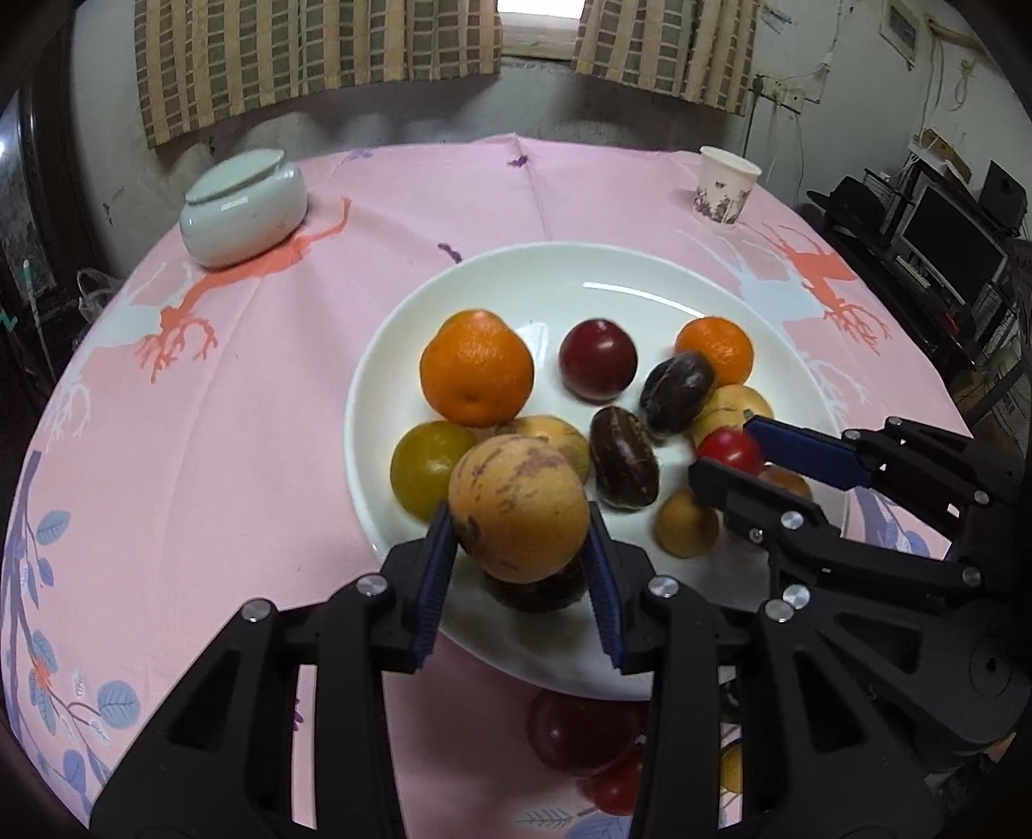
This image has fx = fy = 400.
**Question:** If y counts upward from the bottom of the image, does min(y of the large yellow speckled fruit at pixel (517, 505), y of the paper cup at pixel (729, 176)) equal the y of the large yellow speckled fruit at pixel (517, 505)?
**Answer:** Yes

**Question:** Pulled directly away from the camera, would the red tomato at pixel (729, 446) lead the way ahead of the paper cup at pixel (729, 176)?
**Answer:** No

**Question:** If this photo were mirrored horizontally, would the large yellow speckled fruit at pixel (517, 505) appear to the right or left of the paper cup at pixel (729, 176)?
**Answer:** Right

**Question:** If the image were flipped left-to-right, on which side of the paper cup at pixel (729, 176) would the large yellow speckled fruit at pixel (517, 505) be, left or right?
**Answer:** Right

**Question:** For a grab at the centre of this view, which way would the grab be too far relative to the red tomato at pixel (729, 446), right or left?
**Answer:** Left

